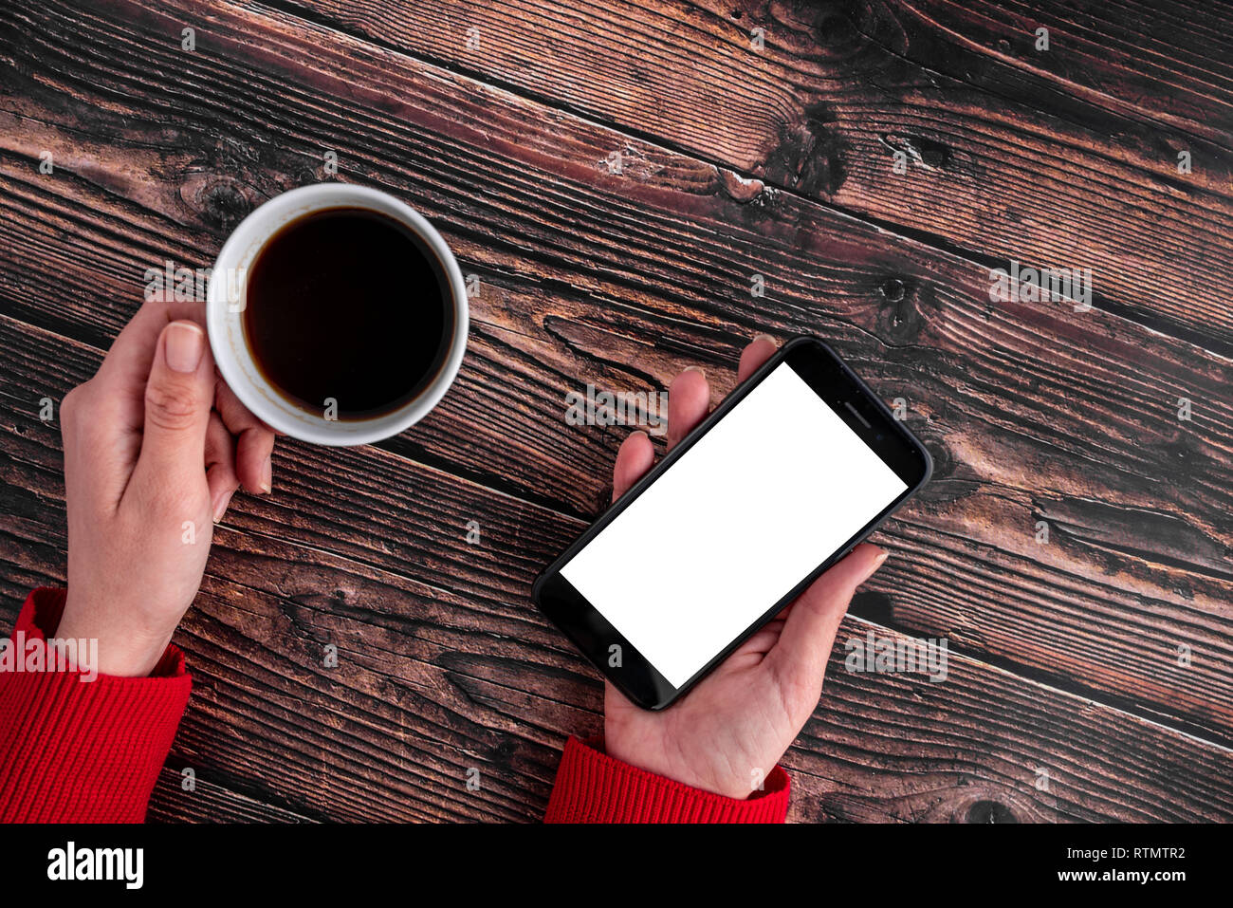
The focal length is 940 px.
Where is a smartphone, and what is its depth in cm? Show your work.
Location: (731, 522)
Opposite edges: (583, 652), (875, 397)
Apparent size = sqrt((875 - 583)**2 + (652 - 397)**2) = 388 px
Physical size ~ 14.9 cm
Distance from the camera = focal length * physical size / apparent size = 940 * 14.9 / 388 = 36.1 cm
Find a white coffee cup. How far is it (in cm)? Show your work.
Location: (235, 301)
Opposite edges: (272, 200), (364, 442)
Apparent size = sqrt((364 - 272)**2 + (442 - 200)**2) = 259 px
Physical size ~ 7.9 cm
Distance from the camera = focal length * physical size / apparent size = 940 * 7.9 / 259 = 28.7 cm
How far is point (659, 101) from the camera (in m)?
0.376
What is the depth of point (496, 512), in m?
0.378
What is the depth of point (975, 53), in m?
0.382
